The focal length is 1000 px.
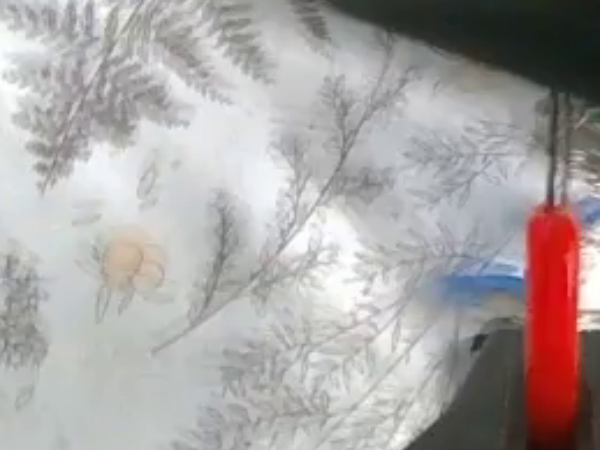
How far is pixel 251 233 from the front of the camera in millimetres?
283

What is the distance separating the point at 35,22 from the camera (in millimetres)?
290

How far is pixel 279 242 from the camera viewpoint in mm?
283

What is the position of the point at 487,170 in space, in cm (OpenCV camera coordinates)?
(5.4, -1.6, 28.6)

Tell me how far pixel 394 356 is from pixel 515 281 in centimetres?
4.0

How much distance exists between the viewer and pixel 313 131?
28.7 centimetres

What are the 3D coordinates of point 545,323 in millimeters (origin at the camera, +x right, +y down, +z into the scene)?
(26, 10, 103)

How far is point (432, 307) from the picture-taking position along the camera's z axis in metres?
0.281

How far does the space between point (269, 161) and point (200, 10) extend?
0.046 m

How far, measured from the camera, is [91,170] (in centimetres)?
28.5

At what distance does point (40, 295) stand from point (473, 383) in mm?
187

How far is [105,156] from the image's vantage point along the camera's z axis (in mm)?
286

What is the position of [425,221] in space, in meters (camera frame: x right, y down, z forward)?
(0.036, -0.001, 0.284)

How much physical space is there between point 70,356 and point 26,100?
0.068m

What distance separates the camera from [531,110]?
0.947 feet

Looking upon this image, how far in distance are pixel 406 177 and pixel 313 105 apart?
0.033 meters

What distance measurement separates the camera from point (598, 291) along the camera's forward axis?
11.08 inches
